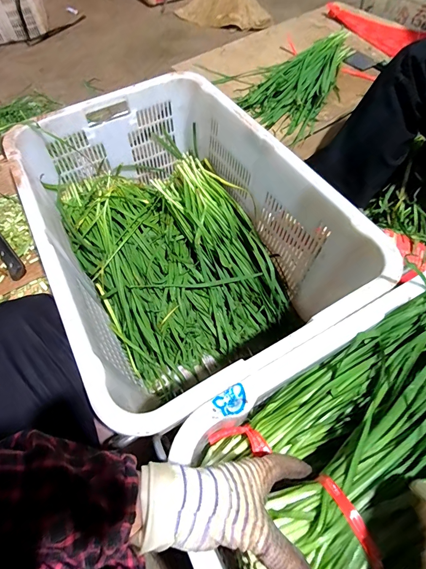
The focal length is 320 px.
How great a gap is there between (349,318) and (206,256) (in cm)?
37.3

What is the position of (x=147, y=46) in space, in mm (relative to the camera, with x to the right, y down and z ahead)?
(-289, -1053, 1298)

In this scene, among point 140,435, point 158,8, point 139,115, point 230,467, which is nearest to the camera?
point 230,467

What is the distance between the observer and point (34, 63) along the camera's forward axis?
4.095ft

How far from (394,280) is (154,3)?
178.8 centimetres

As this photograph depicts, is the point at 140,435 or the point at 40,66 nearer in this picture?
the point at 140,435

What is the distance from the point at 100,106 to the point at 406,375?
0.73 meters

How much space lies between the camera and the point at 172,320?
69.0 cm

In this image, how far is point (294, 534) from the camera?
1.002ft

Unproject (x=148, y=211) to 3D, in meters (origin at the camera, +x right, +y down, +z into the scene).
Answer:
(-0.158, -0.178, 0.746)

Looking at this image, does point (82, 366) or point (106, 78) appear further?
point (106, 78)

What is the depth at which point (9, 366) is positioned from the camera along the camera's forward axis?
1.241ft

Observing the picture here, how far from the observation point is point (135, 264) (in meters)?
0.69

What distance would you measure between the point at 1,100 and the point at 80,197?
96.1 cm

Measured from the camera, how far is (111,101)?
66.3 cm

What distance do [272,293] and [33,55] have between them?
1505 millimetres

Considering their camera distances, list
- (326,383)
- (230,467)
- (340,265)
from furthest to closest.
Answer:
(340,265) → (326,383) → (230,467)

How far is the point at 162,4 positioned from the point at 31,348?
1.82m

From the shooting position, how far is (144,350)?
68.9 cm

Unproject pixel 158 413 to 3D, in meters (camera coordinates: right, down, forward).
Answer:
(-0.064, 0.144, 0.376)

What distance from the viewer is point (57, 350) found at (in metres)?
0.39

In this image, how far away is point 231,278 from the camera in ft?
2.36
